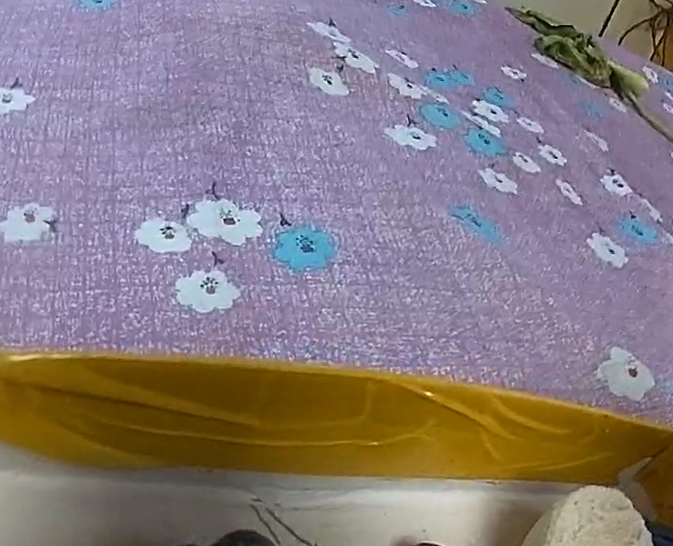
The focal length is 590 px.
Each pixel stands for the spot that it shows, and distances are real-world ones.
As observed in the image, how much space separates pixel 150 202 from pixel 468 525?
0.486ft

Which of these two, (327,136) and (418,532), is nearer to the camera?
(418,532)

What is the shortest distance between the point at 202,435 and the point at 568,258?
19.8 centimetres

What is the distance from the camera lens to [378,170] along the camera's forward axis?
0.250 meters

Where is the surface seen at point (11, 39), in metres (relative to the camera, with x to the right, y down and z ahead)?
(-0.157, -0.133, 0.261)

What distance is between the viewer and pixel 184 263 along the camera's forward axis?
0.615 ft

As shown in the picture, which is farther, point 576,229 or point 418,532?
point 576,229

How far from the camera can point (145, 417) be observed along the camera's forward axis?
4.41 inches

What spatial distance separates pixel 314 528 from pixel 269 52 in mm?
243

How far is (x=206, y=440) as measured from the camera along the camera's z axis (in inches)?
4.74

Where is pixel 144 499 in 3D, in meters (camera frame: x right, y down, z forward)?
(-0.044, 0.051, 0.123)

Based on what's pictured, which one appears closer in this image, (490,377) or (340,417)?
(340,417)

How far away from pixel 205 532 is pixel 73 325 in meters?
0.075

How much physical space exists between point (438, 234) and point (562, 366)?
0.069 metres

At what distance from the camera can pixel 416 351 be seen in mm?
190

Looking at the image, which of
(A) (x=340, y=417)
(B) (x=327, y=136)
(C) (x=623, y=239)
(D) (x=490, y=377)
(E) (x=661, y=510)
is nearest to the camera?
(A) (x=340, y=417)

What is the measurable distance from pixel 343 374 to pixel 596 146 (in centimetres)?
31.4

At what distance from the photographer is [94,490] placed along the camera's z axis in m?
0.120

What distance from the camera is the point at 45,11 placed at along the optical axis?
28.9 cm

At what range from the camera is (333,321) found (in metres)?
0.188

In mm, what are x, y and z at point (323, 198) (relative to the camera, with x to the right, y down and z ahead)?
(-4, -29, 229)

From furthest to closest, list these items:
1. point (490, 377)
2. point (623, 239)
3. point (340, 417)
point (623, 239)
point (490, 377)
point (340, 417)

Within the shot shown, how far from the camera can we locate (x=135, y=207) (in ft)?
0.656
